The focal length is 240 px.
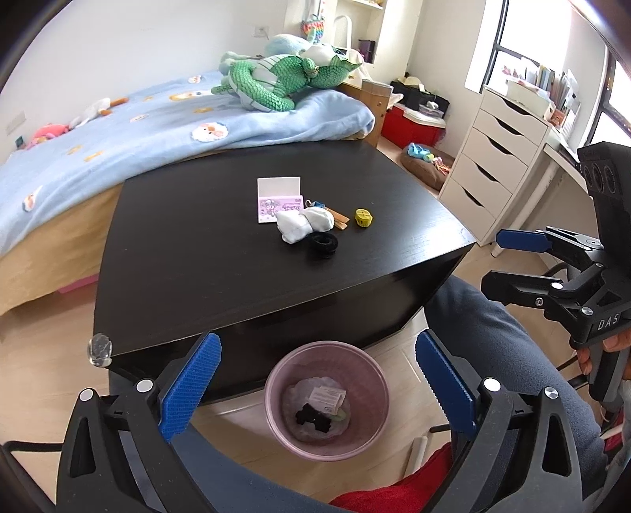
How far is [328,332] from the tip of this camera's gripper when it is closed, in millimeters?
290

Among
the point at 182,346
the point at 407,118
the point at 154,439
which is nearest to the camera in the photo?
the point at 154,439

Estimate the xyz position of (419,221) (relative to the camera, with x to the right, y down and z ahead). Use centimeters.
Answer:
(16.8, -7.7, 37.2)

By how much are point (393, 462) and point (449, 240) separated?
52.6 cm

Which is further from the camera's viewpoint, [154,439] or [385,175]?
[385,175]

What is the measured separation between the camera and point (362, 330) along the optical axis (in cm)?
48.3

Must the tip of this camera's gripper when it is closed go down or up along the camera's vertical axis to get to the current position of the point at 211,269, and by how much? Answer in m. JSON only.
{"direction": "up", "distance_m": 0.032}

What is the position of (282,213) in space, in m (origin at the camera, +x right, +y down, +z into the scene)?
(-0.044, -0.067, 0.293)

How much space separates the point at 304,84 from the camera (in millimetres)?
539

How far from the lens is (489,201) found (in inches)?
34.00

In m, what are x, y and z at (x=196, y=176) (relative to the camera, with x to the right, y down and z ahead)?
(-0.223, -0.166, 0.383)

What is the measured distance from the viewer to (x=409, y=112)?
1.313m

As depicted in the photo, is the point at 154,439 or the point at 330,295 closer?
the point at 154,439

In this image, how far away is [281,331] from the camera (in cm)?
32.5

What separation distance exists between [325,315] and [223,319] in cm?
15.3

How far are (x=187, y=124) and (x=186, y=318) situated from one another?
548 millimetres

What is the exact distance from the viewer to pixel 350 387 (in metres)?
0.492

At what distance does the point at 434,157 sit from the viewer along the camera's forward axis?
1319 mm

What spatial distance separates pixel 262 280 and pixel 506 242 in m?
0.259

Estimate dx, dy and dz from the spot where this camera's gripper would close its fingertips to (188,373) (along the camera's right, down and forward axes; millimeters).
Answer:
(-49, 5, -54)

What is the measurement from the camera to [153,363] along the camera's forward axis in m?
0.216

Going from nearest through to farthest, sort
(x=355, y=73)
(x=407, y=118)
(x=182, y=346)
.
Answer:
(x=182, y=346), (x=355, y=73), (x=407, y=118)

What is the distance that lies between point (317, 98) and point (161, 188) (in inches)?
18.57

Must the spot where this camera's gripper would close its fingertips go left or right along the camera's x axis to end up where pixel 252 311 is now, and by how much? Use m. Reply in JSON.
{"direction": "left", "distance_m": 0.067}

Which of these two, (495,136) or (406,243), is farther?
(495,136)

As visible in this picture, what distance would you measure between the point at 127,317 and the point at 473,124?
1.273 metres

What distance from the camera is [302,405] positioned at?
486 millimetres
